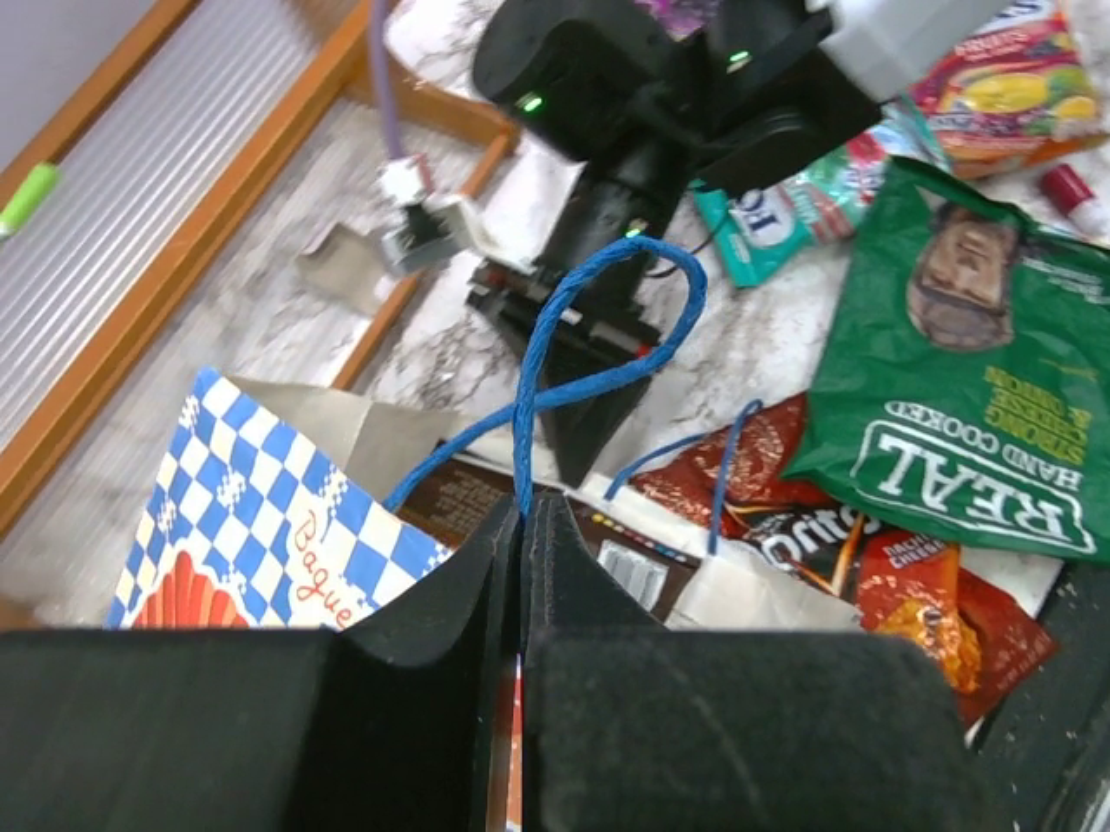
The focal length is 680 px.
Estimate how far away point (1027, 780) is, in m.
0.373
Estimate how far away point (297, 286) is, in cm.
53.3
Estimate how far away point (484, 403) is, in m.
0.482
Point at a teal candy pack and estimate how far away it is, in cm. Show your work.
Position in the image: (816, 208)
Edges: (715, 242), (935, 143)
Size in pixels = √((935 - 715)² + (242 - 143)²) = 241 px
Physical size ≈ 16.4 cm
Depth = focal length · physical size / size in pixels = 680 · 16.4 / 241 = 46.3 cm
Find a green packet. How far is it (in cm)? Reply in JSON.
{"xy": [958, 425], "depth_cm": 40.7}
